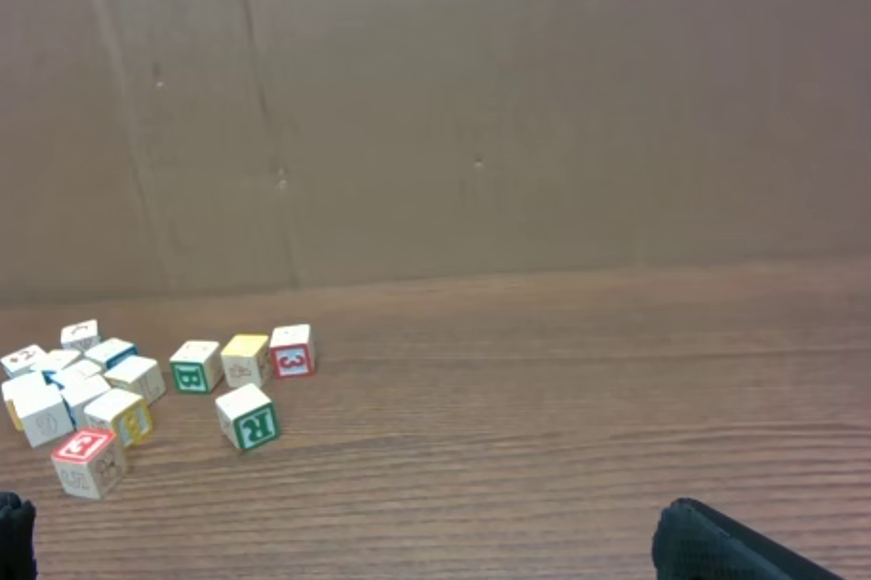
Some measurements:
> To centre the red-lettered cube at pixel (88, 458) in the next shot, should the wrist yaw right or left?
left
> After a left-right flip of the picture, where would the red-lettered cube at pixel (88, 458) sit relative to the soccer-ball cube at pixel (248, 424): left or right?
right
